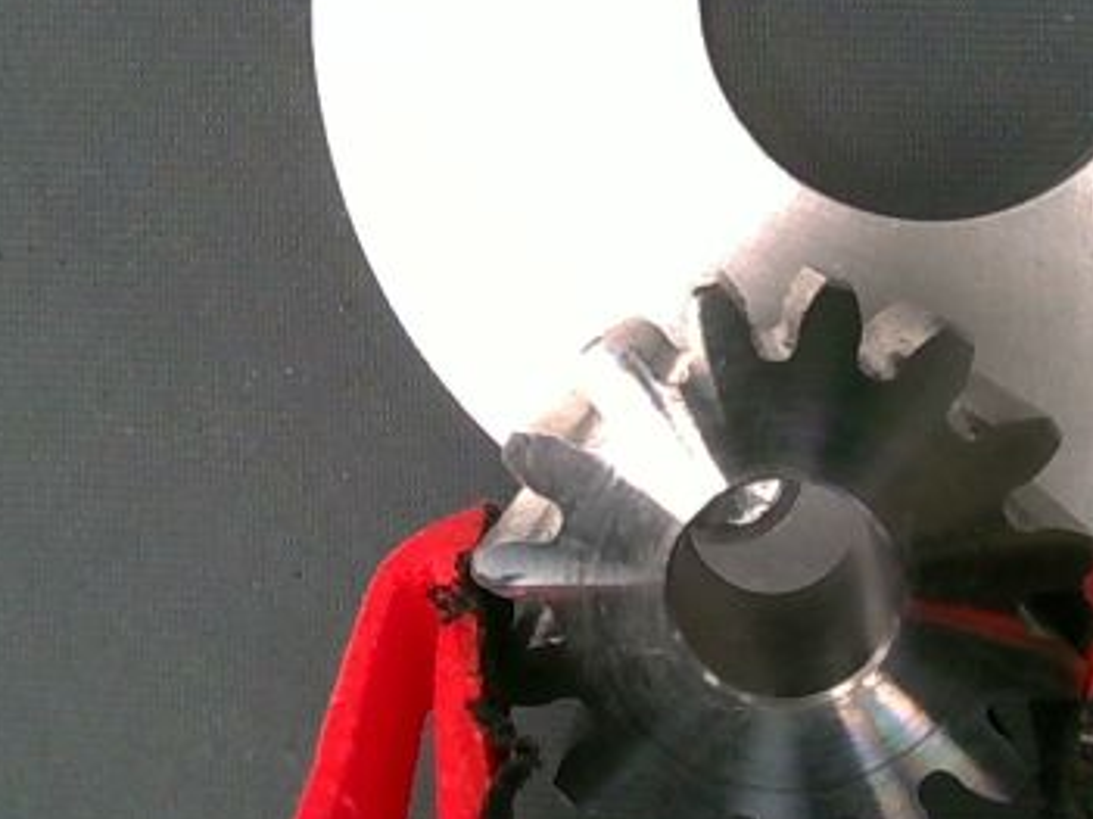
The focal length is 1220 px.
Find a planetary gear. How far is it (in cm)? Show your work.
Pixel: (783, 543)
Opposite edges: (572, 399), (1019, 786)
Apparent size = √((1019 - 572)² + (786 - 399)²) = 591 px
Actual size ≈ 4.0 cm
Depth = focal length · actual size / apparent size = 1220 · 4.0 / 591 = 8.3 cm
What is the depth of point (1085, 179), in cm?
13.6
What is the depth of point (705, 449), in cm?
8.1
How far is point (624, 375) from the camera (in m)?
0.083
